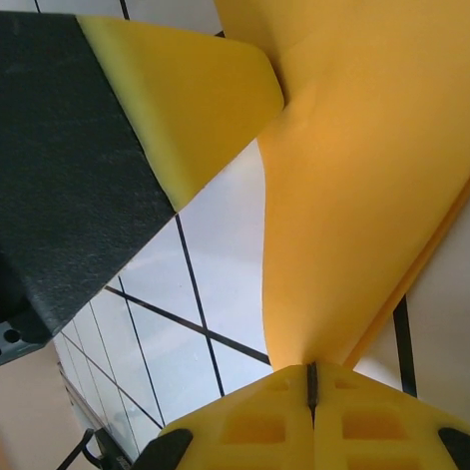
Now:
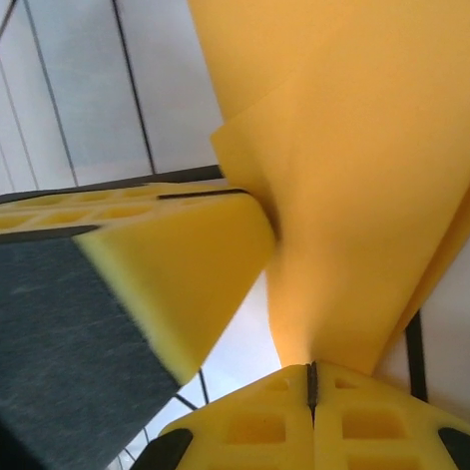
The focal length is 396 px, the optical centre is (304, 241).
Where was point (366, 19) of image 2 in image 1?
out of view
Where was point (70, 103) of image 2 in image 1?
hidden
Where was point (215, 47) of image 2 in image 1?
out of view
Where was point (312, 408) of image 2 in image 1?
on the gripper
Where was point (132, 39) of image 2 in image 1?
out of view
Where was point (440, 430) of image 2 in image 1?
on the gripper
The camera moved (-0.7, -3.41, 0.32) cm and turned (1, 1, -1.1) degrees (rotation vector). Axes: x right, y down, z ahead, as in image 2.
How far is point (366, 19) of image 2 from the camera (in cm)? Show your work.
Match in image 1: out of view, so can't triangulate
Depth by eye ≈ 6.6 cm
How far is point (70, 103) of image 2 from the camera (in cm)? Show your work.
Match in image 1: hidden, so can't triangulate
Depth by eye ≈ 18.4 cm
